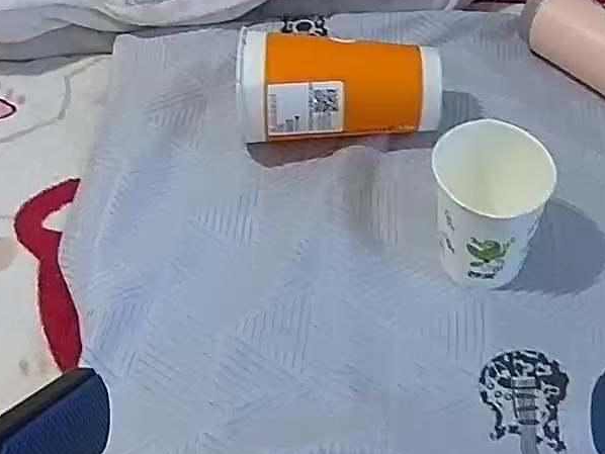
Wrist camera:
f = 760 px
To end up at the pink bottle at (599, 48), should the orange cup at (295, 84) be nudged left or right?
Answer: right
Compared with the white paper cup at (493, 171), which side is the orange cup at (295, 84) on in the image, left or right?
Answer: left
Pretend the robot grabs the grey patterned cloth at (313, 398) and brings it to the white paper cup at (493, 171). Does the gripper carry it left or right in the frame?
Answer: right
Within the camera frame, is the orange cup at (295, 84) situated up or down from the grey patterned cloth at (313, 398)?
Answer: up
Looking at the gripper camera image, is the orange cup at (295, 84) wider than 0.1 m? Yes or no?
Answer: no
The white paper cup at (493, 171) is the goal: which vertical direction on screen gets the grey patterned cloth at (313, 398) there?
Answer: up
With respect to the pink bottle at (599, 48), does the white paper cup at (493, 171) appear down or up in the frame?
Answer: down
